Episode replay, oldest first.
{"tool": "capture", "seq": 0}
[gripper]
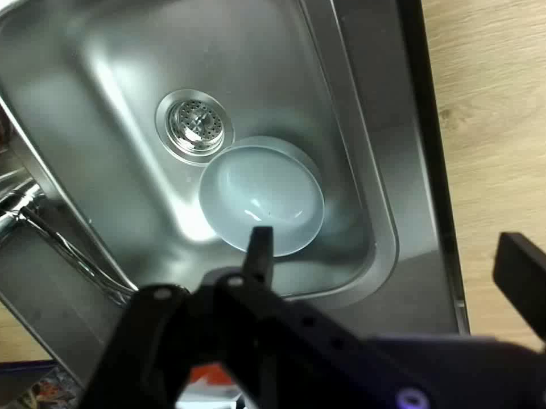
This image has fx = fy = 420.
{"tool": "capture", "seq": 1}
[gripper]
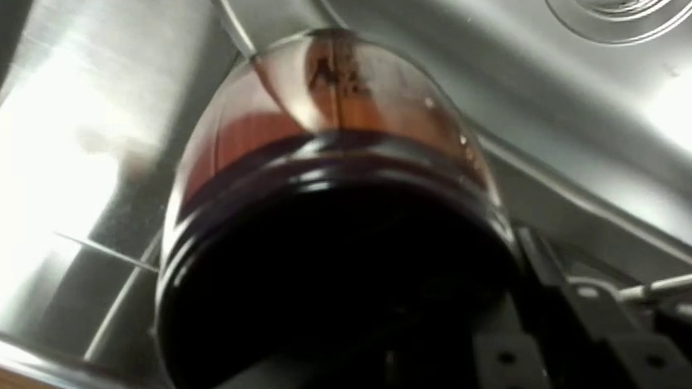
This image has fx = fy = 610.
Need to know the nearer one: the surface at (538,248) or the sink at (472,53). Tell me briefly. Closer: the surface at (538,248)
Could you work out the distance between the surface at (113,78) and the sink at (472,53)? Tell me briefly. Somewhere around 20.7 centimetres.
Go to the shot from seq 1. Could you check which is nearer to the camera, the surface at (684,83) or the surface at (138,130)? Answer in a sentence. The surface at (138,130) sits closer.
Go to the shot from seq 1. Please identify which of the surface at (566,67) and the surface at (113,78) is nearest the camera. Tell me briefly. The surface at (113,78), it seems.
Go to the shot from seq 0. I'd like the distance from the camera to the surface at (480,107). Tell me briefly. About 35.0 centimetres.
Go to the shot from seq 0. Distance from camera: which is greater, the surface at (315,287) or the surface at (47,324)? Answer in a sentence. I'd go with the surface at (47,324).
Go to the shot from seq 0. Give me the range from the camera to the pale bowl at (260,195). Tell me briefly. Maybe 61.0 centimetres.
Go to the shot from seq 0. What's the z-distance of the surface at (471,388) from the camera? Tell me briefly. Roughly 7.9 centimetres from the viewpoint.
